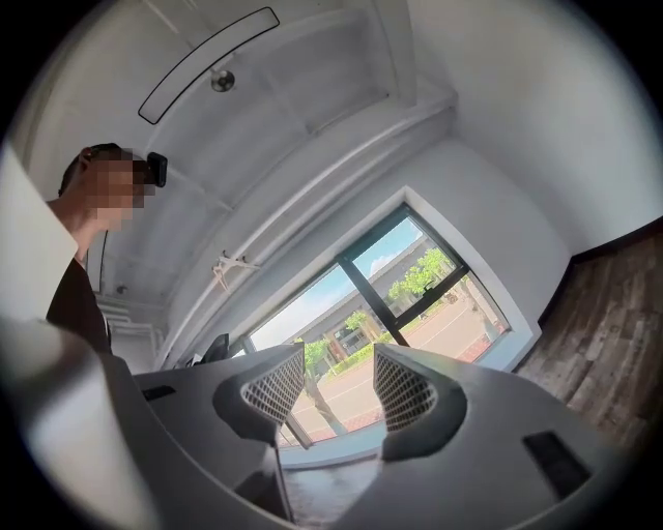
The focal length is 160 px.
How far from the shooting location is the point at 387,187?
49.51 inches

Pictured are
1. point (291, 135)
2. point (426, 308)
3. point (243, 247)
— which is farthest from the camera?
point (291, 135)

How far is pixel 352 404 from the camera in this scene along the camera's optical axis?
4.238 feet

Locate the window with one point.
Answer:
(414,295)

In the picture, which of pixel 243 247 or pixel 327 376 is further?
pixel 327 376

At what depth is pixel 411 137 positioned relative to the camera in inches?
40.47

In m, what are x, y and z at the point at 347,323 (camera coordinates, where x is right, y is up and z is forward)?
(0.125, -0.535, 1.469)

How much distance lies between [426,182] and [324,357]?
6.321ft

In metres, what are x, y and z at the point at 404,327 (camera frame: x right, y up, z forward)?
(0.634, -0.538, 1.304)

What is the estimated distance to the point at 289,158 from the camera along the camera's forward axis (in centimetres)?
160.1

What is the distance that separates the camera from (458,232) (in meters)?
1.011

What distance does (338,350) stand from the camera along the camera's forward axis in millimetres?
1446

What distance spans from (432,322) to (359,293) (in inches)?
28.79

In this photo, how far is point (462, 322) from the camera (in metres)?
1.166

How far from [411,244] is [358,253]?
1.752 feet

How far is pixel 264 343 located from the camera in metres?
1.745

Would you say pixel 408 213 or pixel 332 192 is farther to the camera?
pixel 408 213

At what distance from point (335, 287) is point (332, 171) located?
1056 millimetres
